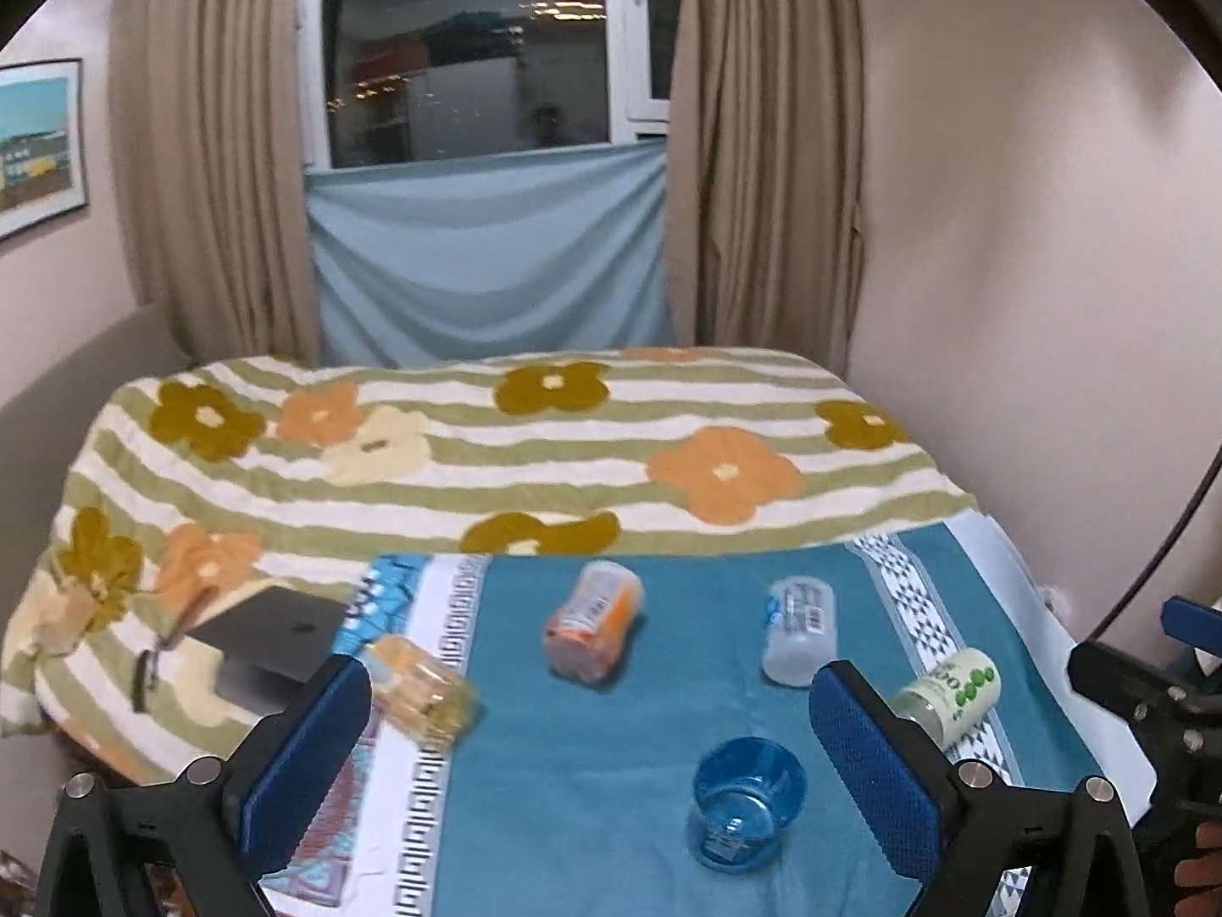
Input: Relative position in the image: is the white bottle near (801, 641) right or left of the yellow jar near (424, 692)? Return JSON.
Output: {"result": "right"}
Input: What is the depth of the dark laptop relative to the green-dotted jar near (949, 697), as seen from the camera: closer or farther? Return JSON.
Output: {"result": "farther"}
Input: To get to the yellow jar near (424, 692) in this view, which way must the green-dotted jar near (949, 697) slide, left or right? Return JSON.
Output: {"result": "left"}
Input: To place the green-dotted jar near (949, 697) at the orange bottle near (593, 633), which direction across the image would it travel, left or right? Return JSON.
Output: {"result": "left"}
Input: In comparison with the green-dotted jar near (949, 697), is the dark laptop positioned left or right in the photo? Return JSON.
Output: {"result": "left"}
